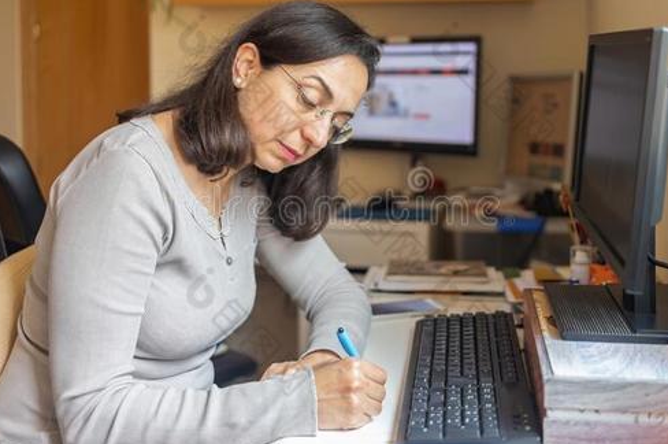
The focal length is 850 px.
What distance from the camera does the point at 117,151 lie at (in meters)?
1.11

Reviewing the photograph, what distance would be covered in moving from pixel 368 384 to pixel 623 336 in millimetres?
321

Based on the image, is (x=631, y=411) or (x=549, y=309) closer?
(x=631, y=411)

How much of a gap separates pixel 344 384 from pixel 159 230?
31 cm

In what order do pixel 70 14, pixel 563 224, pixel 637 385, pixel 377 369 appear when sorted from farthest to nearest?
1. pixel 70 14
2. pixel 563 224
3. pixel 377 369
4. pixel 637 385

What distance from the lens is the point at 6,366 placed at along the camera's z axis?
1.20 meters

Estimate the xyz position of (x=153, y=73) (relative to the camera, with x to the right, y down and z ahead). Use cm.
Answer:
(-67, -56, 320)

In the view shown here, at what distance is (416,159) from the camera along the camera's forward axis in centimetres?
298

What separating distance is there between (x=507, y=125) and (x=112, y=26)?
191cm

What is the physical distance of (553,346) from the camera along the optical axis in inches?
40.5

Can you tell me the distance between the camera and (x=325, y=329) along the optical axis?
1.37 meters

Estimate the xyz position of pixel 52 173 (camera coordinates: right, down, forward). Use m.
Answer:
(-1.35, -0.23, 4.12)

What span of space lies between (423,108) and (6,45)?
84.3 inches

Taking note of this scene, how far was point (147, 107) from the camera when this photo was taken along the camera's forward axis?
1.30 meters

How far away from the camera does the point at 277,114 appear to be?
121 centimetres

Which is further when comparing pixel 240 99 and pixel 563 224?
pixel 563 224

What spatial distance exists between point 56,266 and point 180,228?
0.59ft

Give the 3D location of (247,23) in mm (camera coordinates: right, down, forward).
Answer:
(-130, -297, 1275)

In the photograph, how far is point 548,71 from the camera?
290 centimetres

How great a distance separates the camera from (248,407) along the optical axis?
1.04 m

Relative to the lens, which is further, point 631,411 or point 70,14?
point 70,14

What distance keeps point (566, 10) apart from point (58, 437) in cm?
233

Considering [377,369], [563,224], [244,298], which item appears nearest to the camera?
[377,369]
